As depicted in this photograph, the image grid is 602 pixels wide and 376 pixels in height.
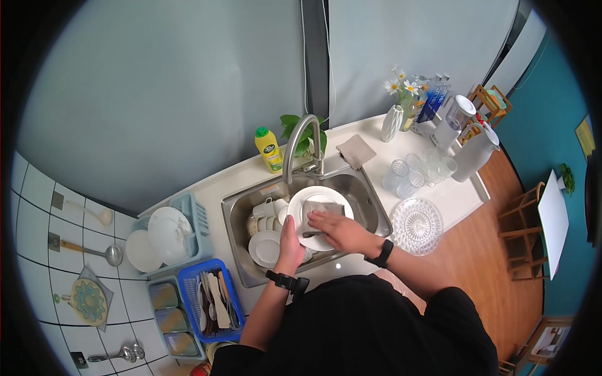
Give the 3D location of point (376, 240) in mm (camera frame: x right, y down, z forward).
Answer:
(165, 99, 424)

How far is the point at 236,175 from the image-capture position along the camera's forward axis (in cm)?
78.4

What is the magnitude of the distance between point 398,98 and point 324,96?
294mm

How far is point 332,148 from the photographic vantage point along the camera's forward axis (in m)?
0.799

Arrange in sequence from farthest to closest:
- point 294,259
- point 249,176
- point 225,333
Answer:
point 249,176
point 225,333
point 294,259

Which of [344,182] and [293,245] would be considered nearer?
[293,245]

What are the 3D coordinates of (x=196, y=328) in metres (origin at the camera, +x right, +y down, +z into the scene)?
(-0.413, 0.492, 0.519)

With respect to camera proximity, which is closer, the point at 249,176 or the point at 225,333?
the point at 225,333

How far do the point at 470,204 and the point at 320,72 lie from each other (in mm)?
860

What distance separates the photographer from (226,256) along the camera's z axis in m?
0.701

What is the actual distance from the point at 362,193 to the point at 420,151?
0.342 m

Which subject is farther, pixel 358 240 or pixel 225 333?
pixel 225 333

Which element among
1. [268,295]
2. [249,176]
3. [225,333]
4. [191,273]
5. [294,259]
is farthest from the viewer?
[249,176]

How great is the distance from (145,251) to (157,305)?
0.258 m

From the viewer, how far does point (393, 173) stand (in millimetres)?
613

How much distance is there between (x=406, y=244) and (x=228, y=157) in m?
0.910

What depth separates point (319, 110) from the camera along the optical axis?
0.772 m

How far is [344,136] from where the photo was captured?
0.808m

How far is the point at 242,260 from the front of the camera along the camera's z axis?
28.64 inches

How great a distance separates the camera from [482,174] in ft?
5.888

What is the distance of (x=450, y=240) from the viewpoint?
4.295ft

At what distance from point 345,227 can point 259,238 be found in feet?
1.578

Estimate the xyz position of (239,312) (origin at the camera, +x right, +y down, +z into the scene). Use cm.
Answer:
(-23.2, 40.0, 56.2)
